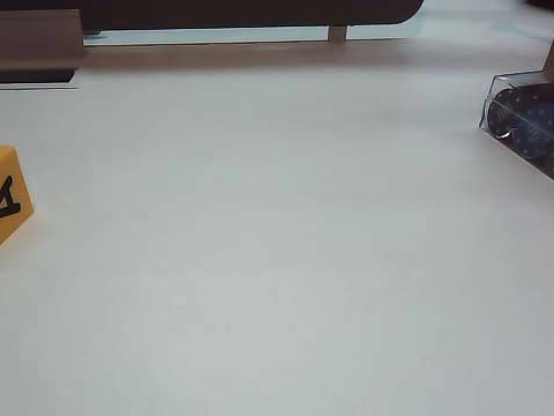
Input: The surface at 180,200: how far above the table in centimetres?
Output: 0.0
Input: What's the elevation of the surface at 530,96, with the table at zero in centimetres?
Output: 4.0
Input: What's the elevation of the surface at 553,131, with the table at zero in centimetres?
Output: 3.0
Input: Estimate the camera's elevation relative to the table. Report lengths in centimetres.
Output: 20.0
